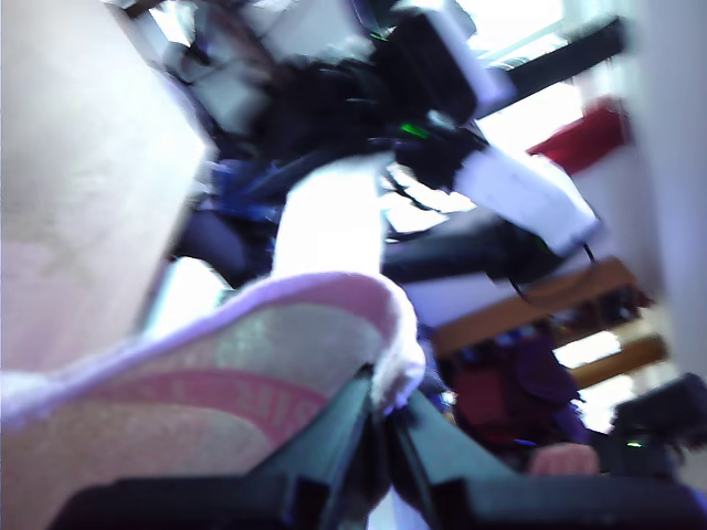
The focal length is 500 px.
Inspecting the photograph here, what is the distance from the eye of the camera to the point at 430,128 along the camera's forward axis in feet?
1.174

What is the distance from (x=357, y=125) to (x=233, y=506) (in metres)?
0.260

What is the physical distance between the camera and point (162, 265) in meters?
0.463

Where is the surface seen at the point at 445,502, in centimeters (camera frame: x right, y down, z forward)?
(1.1, 3.1, 6.7)

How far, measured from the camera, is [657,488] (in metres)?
0.055

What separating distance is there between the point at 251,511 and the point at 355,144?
0.262 metres

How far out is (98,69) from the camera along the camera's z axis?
0.499 meters

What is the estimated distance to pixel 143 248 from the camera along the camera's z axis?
0.441 meters

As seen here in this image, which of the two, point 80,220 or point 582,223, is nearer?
point 80,220

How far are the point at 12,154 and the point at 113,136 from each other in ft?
0.434

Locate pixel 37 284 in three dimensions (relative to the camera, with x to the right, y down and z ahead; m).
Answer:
(-0.206, 0.008, 0.320)

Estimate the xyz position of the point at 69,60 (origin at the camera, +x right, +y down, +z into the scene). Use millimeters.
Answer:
(-267, -193, 458)

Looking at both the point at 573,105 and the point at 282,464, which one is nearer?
the point at 282,464

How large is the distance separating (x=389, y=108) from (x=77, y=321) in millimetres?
250

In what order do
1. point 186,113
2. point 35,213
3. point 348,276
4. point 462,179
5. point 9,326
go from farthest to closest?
point 186,113
point 462,179
point 35,213
point 9,326
point 348,276

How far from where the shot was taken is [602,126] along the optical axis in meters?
2.958

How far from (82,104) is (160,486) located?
0.482 meters

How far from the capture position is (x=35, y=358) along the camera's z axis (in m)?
0.298

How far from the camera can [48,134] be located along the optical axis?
0.390 m

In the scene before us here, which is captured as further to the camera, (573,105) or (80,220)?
(573,105)

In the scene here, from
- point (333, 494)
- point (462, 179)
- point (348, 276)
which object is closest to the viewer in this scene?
point (333, 494)

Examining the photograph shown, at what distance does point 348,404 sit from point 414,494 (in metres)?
0.024

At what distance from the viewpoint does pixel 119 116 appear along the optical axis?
0.498 m
